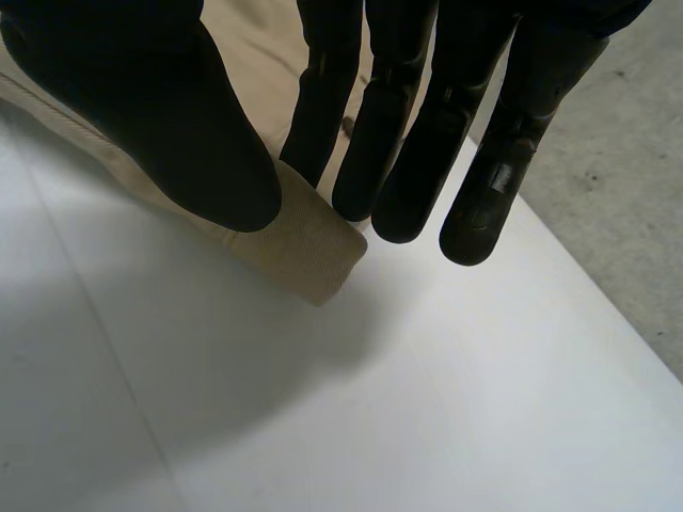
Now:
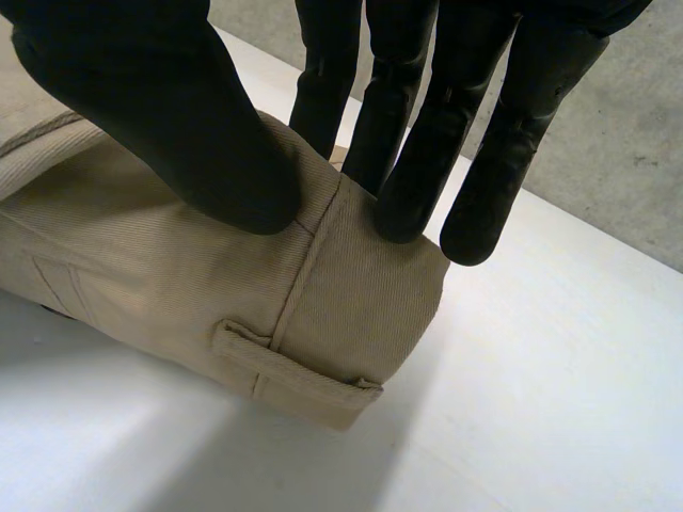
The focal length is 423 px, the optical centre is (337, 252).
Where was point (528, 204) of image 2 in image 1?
[594, 299]
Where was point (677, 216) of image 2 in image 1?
out of view
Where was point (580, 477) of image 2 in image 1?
out of view
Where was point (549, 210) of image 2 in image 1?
[614, 317]
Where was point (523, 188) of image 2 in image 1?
[590, 277]
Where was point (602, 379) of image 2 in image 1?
out of view
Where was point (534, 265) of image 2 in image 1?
[594, 387]
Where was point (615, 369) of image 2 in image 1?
out of view
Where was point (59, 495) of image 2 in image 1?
out of view
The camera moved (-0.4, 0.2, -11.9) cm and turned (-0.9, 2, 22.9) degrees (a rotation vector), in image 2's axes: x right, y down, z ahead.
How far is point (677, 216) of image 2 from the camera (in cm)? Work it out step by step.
In image 1: out of view, so can't triangulate
Depth ≈ 57.0 cm
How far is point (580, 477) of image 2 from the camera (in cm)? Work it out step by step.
In image 1: out of view, so can't triangulate
Depth ≈ 22.2 cm
